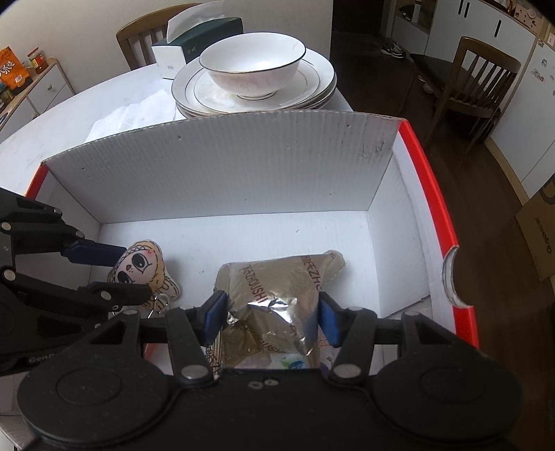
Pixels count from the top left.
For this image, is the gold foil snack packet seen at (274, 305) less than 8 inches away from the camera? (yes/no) Yes
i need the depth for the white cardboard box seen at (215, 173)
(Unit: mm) 181 millimeters
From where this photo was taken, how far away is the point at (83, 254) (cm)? 14.4 centimeters
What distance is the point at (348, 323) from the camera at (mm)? 95 millimeters
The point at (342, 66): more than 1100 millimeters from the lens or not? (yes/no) Yes
